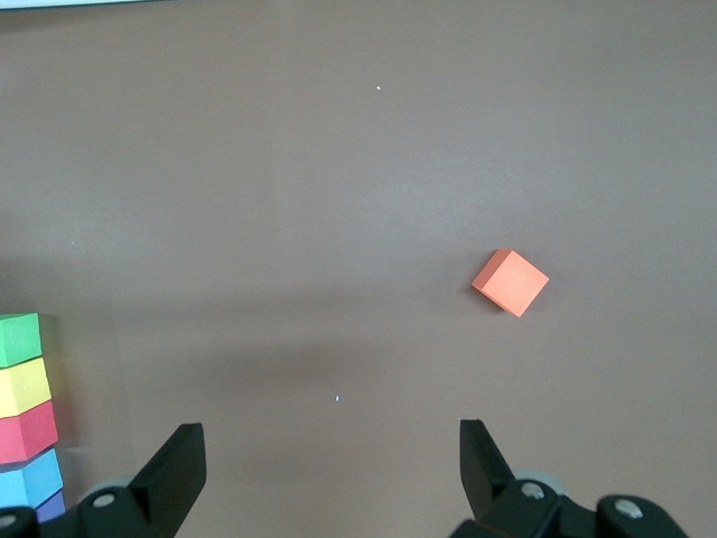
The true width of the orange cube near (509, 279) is 7.2 cm.
